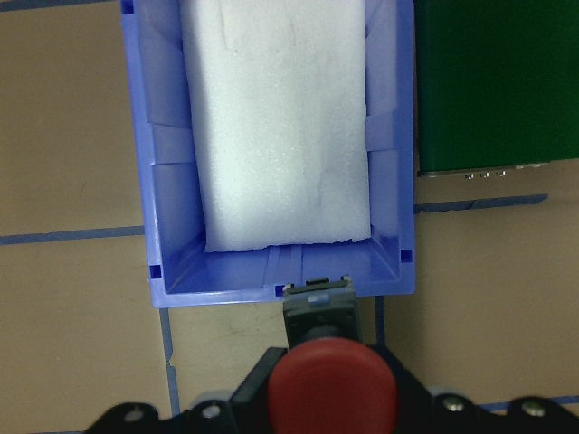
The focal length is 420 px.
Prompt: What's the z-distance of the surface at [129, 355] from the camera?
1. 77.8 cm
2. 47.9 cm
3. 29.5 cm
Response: 2

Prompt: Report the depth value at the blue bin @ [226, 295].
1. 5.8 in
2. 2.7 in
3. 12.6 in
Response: 3

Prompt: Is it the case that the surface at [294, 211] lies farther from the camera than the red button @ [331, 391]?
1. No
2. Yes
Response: 2

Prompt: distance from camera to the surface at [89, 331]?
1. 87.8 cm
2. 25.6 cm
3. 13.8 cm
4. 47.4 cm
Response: 4

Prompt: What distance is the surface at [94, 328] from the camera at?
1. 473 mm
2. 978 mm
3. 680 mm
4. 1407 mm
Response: 1

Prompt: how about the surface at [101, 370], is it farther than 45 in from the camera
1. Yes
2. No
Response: 2

